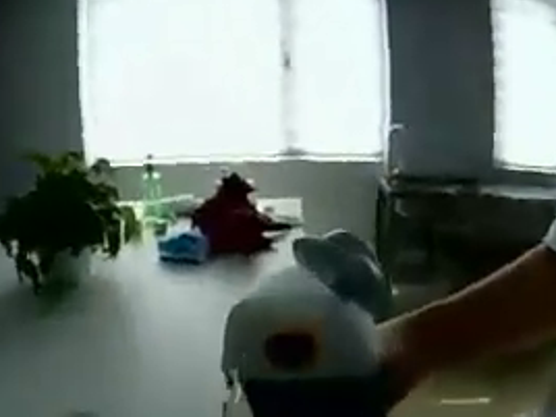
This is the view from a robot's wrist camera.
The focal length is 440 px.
straight-line distance the bare forearm seen at [478, 324] to pixel [34, 328] (millimetres) = 847
the bare forearm seen at [478, 324] camera range (millimetres) = 313
pixel [162, 260] camera depth (millimetres) = 1221
foreground pick, pixel [378, 173] vs pixel [34, 328] = pixel [34, 328]
pixel [430, 212] minus pixel [185, 289] depth (millimetres) = 1132
Euclidean pixel [501, 239]–pixel [185, 289] (millimetres) = 1931
distance from camera to pixel [501, 239] (millimetres) = 2255
